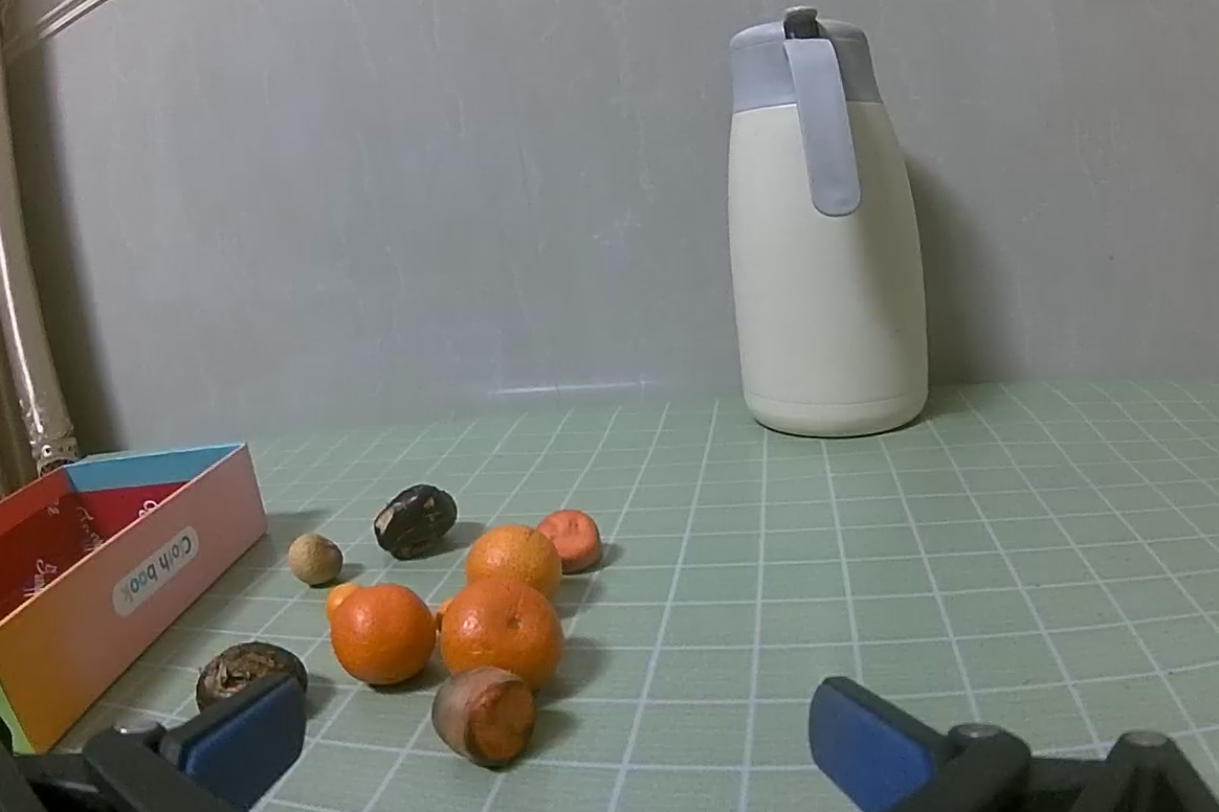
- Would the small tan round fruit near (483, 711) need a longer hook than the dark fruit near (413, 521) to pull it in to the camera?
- no
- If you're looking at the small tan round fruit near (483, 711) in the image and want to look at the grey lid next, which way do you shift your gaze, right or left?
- right
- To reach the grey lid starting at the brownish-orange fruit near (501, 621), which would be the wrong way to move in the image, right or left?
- left
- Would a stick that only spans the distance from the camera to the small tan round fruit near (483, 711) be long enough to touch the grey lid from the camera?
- no
